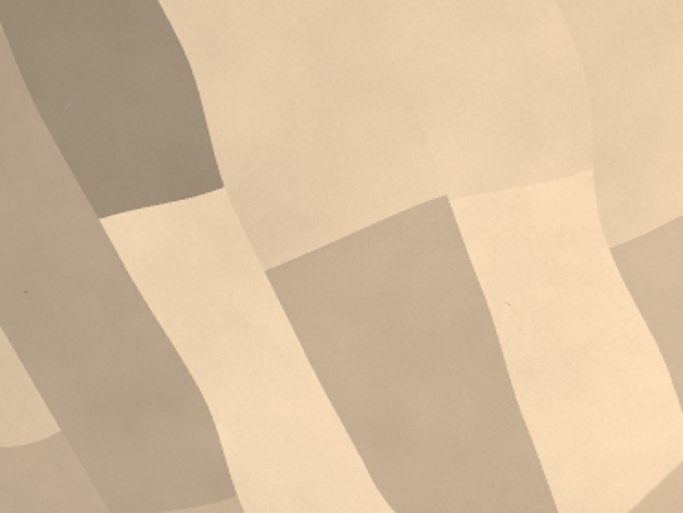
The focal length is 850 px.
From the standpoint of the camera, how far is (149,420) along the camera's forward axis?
0.228 meters

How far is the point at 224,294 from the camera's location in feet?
0.709

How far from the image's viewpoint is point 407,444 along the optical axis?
22.5 cm

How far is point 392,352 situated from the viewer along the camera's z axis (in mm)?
218

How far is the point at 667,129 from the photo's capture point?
0.647ft

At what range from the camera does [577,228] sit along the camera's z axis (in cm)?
20.5

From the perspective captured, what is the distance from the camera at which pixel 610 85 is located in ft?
0.640

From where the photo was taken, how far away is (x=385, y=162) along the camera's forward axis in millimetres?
204

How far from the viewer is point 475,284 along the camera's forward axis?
0.211 m
